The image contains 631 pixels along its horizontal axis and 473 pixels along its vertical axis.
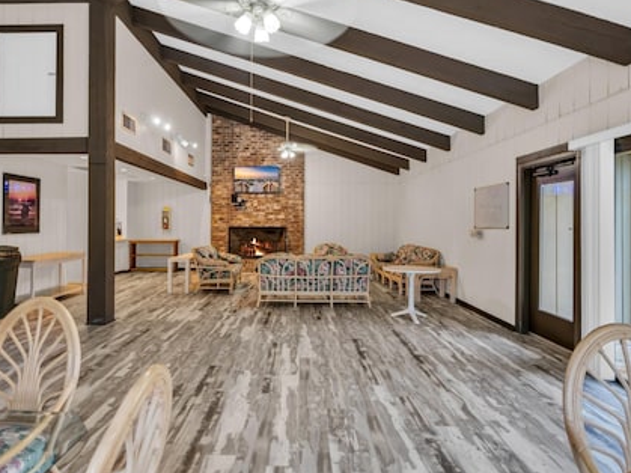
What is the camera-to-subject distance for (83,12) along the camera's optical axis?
4.75 m

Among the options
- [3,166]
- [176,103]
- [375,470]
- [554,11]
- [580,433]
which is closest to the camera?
[580,433]

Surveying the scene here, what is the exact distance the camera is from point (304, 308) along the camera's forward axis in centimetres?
636

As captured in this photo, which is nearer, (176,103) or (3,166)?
(3,166)

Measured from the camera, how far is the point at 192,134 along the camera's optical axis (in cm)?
928

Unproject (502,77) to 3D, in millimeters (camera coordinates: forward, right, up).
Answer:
(4630, 1997, 1728)

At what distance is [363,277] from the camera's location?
249 inches

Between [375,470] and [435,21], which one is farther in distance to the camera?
[435,21]

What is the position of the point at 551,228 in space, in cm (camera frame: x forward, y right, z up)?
(483, 255, 11)

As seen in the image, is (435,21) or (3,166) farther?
(3,166)

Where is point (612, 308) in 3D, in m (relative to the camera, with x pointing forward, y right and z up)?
(3.74, 2.42, -0.57)

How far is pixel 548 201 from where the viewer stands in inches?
192

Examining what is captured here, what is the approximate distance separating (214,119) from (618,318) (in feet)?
31.0

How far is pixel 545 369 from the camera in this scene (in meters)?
3.93

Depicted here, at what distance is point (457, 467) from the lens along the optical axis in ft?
7.68

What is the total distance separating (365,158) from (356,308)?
500 cm

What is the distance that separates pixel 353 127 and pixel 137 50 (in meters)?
4.27

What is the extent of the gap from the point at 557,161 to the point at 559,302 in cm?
146

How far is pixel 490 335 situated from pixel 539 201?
1.62 metres

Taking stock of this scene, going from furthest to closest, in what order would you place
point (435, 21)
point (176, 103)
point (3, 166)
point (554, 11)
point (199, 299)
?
point (176, 103) → point (199, 299) → point (3, 166) → point (435, 21) → point (554, 11)

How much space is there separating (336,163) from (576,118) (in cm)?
721

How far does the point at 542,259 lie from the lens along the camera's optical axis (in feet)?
16.4

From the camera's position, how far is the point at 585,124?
13.0ft
